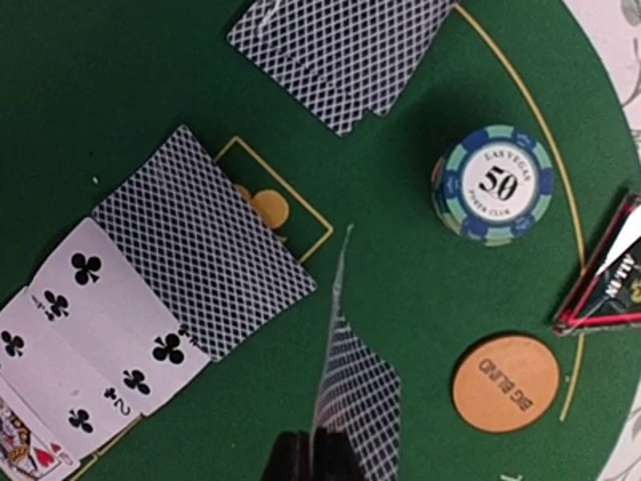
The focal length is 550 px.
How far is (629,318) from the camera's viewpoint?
0.212 m

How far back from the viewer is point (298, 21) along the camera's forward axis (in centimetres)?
19.8

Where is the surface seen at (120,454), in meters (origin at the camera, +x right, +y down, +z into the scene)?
(-0.104, 0.115, 0.261)

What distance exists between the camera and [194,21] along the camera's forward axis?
0.205 m

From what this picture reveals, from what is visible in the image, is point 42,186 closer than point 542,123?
No

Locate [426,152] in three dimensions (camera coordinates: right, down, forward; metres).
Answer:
(0.042, -0.034, 0.209)

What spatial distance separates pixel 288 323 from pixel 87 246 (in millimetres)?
95

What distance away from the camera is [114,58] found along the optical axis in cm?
21.2

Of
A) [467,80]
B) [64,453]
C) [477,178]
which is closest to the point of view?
[477,178]

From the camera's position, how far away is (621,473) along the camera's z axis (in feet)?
0.789

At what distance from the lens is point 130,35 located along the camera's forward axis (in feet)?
0.684

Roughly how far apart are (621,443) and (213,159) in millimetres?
240

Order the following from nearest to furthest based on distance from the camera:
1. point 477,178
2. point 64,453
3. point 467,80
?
point 477,178 < point 467,80 < point 64,453

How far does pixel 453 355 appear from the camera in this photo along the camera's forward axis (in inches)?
9.03

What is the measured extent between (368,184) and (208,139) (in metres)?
0.067

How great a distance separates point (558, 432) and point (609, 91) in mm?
157

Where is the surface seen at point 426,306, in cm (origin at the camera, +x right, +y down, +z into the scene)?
(4.4, 2.8, 22.5)

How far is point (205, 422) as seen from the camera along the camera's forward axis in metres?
0.250

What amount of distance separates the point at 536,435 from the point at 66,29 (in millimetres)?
286

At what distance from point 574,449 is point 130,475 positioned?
0.746 ft

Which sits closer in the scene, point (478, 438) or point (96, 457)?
point (478, 438)

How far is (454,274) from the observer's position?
220mm
